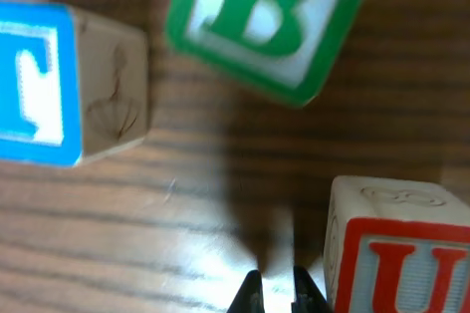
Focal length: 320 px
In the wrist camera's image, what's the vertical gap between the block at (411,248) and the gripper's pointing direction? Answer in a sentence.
In the gripper frame, the vertical correction needed to align with the block at (411,248) is 0.032 m up.

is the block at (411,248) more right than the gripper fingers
Yes.

